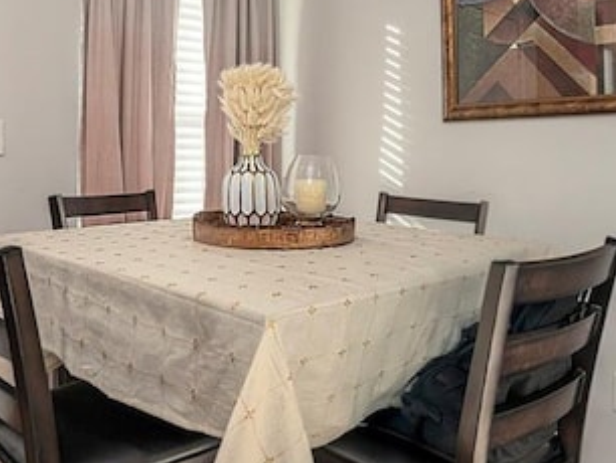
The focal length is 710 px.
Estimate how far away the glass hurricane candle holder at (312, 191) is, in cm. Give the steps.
Edges: (312, 154), (312, 220)
Physical size ≈ 16.8 cm
Size in the image = 220 − 154 = 66 px
Distance = focal length × physical size ÷ size in the image = 710 × 16.8 ÷ 66 = 180.7 cm
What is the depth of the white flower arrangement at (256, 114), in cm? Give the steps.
Edges: (256, 62), (256, 153)
Physical size ≈ 22.1 cm
Size in the image = 153 − 62 = 91 px
Distance = focal length × physical size ÷ size in the image = 710 × 22.1 ÷ 91 = 172.4 cm
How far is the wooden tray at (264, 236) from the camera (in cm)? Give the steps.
Edges: (192, 228), (355, 235)
Physical size ≈ 37.5 cm
Size in the image = √((355 − 192)² + (235 − 228)²) = 163 px
Distance = focal length × physical size ÷ size in the image = 710 × 37.5 ÷ 163 = 163.3 cm
